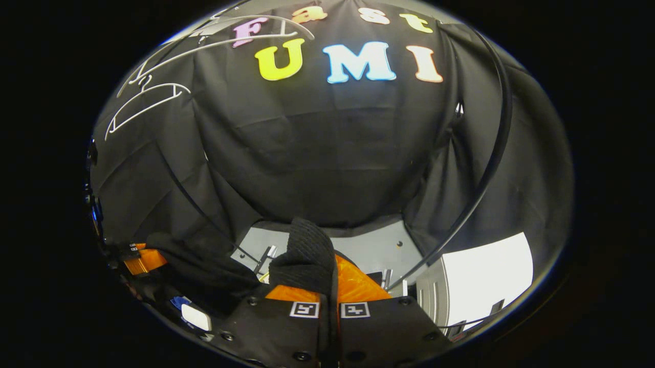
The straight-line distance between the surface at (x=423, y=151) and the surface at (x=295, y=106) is 74 cm.
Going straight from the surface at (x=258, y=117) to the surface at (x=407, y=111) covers 77 cm.
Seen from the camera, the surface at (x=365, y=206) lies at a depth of 104 cm.
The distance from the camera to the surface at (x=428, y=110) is 62 cm.
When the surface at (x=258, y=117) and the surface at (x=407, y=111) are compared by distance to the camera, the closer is the surface at (x=407, y=111).
